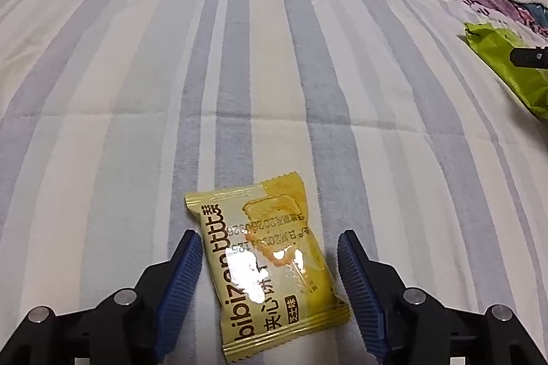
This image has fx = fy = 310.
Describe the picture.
A small wrapped snack lies between two dark gripper fingers on a striped cloth, with part of a bright green object at the upper right.
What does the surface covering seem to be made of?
It seems to be made of woven fabric.
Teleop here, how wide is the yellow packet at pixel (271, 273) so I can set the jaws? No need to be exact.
roughly 46 mm
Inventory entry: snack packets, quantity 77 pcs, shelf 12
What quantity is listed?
77 pcs
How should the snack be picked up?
Gently, without crushing it.
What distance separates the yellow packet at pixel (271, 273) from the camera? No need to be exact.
Around 118 mm.
